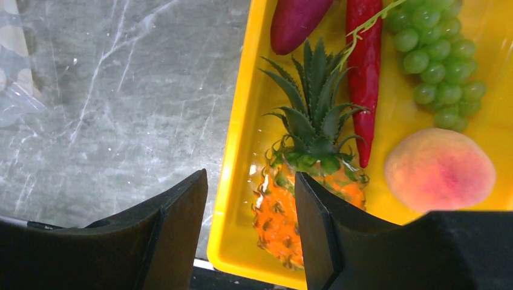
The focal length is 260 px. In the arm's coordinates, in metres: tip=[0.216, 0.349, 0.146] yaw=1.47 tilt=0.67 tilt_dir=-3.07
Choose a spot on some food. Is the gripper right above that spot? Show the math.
Food: pixel (438, 166)
Spot straight below the gripper: (274, 135)
Gap right in the image ≈ 0.137 m
Gap up in the image ≈ -0.011 m
Image right, in the arm's axes = (cos(yaw), sin(yaw)) = (cos(1.47), sin(1.47)) = (0.101, 0.995)
Image up, in the arm's axes = (-sin(yaw), cos(yaw)) = (-0.995, 0.101)
Move = gap right · image right + gap up · image up = 0.137 · (0.101, 0.995) + (-0.011) · (-0.995, 0.101) = (0.025, 0.135) m
Goal = tip + move = (0.216, 0.349) + (0.025, 0.135) = (0.241, 0.484) m
Length of the move = √(0.025² + 0.135²) = 0.137 m
Lined up (within 0.02 m)? 0.137 ≥ 0.02, so no
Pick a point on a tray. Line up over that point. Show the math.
Tray: pixel (236, 256)
Spot straight below the gripper: (274, 135)
Gap right in the image ≈ -0.033 m
Gap up in the image ≈ -0.116 m
Image right, in the arm's axes = (cos(yaw), sin(yaw)) = (cos(1.47), sin(1.47)) = (0.101, 0.995)
Image up, in the arm's axes = (-sin(yaw), cos(yaw)) = (-0.995, 0.101)
Move = gap right · image right + gap up · image up = -0.033 · (0.101, 0.995) + (-0.116) · (-0.995, 0.101) = (0.112, -0.045) m
Goal = tip + move = (0.216, 0.349) + (0.112, -0.045) = (0.328, 0.304) m
Length of the move = √(0.112² + (-0.045)²) = 0.121 m
Lined up already (within 0.02 m)? 0.121 ≥ 0.02, so no
